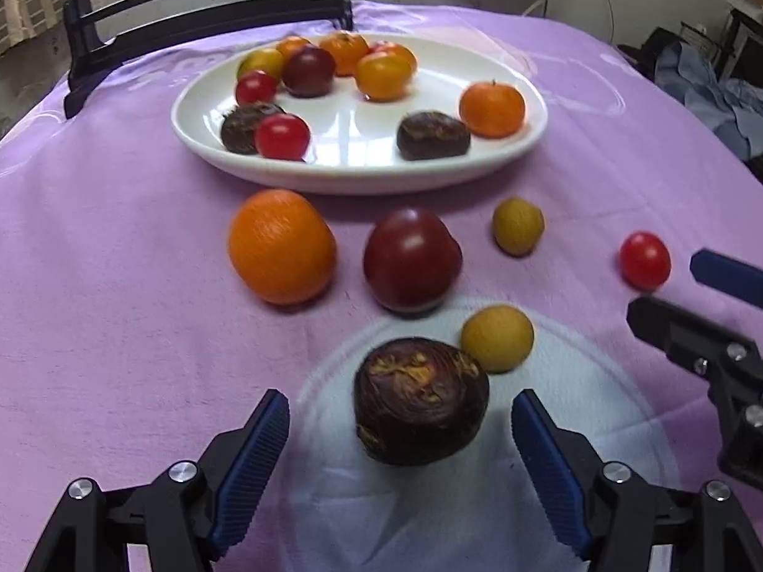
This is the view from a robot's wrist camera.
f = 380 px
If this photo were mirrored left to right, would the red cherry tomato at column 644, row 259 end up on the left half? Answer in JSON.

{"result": "yes"}

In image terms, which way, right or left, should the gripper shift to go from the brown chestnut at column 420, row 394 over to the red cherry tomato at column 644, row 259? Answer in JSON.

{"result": "right"}

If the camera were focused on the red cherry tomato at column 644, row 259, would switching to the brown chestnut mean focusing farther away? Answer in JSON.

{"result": "no"}

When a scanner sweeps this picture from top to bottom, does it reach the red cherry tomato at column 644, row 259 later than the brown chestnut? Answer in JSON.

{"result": "no"}

